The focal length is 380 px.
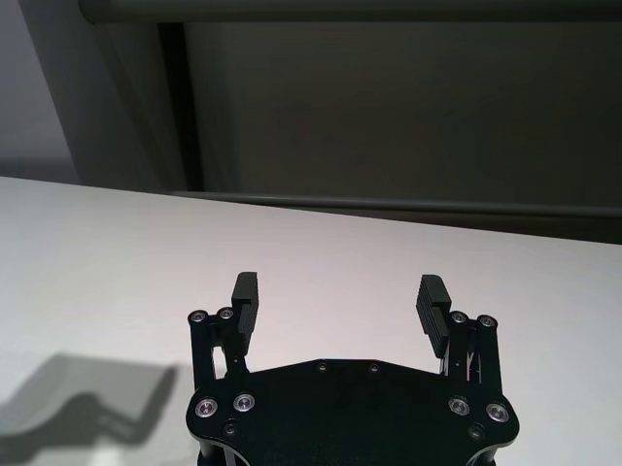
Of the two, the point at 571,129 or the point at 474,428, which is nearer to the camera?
the point at 474,428

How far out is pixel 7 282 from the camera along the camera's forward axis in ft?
1.16

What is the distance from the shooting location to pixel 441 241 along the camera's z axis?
416mm

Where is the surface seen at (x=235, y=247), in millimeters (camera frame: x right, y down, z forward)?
(-83, 10, 408)

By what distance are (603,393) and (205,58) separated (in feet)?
2.92

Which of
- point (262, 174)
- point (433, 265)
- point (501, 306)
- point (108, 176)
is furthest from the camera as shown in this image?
point (262, 174)

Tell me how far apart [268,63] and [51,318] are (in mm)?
693

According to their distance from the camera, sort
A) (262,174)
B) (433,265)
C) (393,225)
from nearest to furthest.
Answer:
(433,265)
(393,225)
(262,174)

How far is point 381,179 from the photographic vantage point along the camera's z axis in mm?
940

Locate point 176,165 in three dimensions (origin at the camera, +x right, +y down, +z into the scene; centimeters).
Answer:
(-34.6, -18.1, 96.4)

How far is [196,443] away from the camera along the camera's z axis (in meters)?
0.22

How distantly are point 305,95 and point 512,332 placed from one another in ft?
2.31

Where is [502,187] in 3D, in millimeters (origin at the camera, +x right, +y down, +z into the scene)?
(457, -119, 918)

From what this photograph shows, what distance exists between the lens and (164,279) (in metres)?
0.36

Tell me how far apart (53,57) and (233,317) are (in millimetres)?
611

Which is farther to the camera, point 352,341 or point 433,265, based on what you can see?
point 433,265

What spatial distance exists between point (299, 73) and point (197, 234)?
0.55 meters

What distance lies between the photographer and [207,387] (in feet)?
0.36

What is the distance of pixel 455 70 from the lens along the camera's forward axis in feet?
2.62

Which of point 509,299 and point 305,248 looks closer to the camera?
point 509,299

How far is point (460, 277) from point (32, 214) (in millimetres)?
506

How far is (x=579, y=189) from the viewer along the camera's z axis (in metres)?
0.90

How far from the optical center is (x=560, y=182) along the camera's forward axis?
89.4 cm
